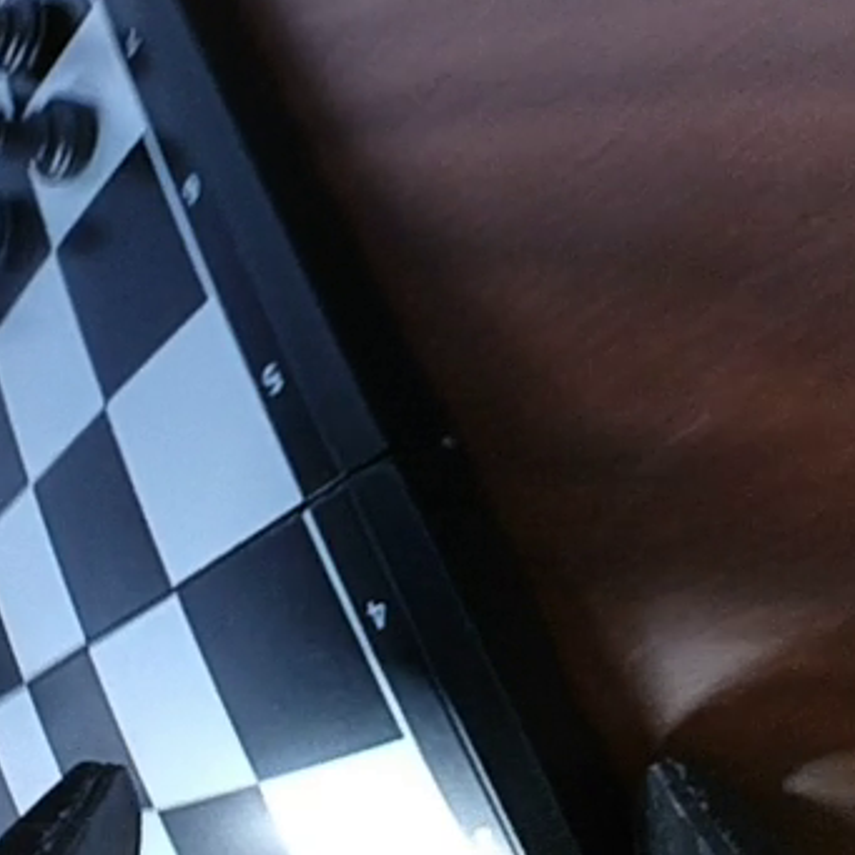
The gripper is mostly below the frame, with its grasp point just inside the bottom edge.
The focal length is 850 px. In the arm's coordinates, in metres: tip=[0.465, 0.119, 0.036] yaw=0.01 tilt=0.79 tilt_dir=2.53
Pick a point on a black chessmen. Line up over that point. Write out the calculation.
Black chessmen: pixel (23, 31)
Where the gripper would land: (422, 798)
Gap right in the picture ≈ -0.084 m
Gap up in the picture ≈ 0.120 m
Picture right, in the arm's axes = (cos(yaw), sin(yaw)) = (cos(0.01), sin(0.01)) = (1.000, 0.010)
Picture up, in the arm's axes = (-sin(yaw), cos(yaw)) = (-0.010, 1.000)
Move = gap right × picture right + gap up × picture up = -0.084 × (1.000, 0.010) + 0.120 × (-0.010, 1.000) = (-0.085, 0.119) m
New position = tip + move = (0.465, 0.119) + (-0.085, 0.119) = (0.380, 0.238) m
Length of the move = √((-0.085)² + 0.119²) = 0.146 m
Lined up before moving (within 0.02 m)? 0.146 ≥ 0.02, so no
